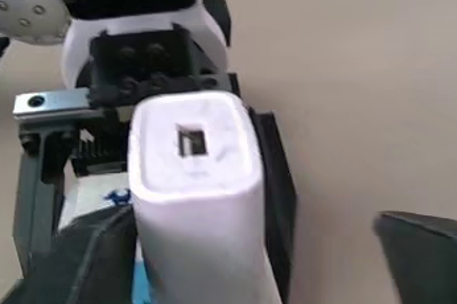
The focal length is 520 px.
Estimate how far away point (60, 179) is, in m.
0.179
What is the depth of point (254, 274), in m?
0.100
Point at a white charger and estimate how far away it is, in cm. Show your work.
Location: (194, 156)
Edge pixels: (139, 239), (263, 225)
Size in the image = √((263 - 139)² + (239 - 225)²) = 125 px
Actual size ≈ 2.3 cm
Depth = focal length × actual size / size in the image = 520 × 2.3 / 125 = 9.6 cm
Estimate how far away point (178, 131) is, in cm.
10.3
